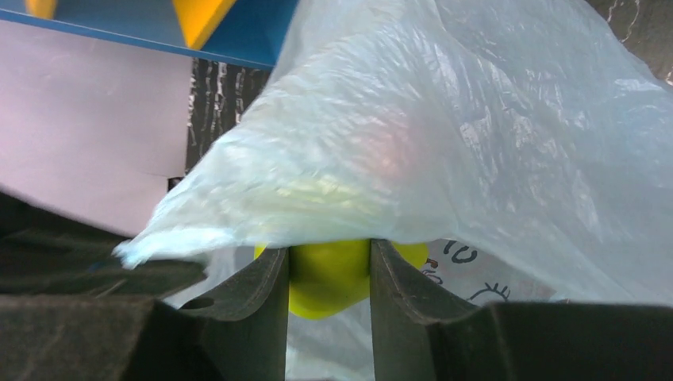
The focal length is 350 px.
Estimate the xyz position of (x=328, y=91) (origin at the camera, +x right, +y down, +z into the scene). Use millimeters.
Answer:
(-4, -45, 150)

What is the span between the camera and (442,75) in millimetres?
163

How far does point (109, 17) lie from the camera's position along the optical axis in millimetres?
322

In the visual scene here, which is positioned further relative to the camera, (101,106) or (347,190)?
(101,106)

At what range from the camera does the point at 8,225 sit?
0.141 meters

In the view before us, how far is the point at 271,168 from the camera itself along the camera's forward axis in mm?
130

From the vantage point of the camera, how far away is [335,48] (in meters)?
0.161

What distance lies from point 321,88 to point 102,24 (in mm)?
289

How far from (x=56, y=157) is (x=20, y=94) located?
10.7cm

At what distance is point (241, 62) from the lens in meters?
0.434

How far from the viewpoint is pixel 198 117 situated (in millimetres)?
646

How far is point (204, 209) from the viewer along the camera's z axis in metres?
0.128

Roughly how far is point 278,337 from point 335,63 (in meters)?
0.118

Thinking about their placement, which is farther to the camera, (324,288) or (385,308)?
(324,288)

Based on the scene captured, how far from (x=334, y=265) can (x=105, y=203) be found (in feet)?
2.278

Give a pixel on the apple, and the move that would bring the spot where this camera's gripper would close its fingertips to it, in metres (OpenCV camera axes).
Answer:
(328,278), offset (-0.001, 0.011, -0.025)

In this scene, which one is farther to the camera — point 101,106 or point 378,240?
point 101,106

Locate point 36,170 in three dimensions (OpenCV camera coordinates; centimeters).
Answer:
(-49.4, -3.9, 55.8)
